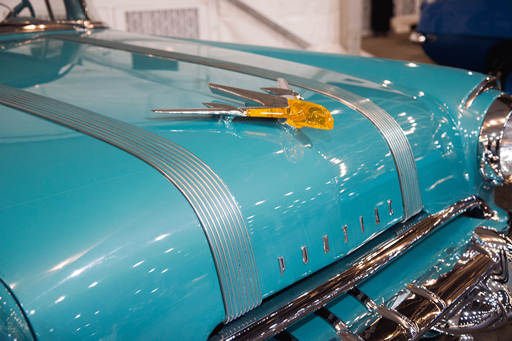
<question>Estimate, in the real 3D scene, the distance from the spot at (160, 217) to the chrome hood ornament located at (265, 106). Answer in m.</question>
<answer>0.36 meters</answer>
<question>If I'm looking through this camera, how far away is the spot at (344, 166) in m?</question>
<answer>1.27 meters</answer>
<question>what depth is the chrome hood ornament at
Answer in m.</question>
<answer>1.30 meters</answer>
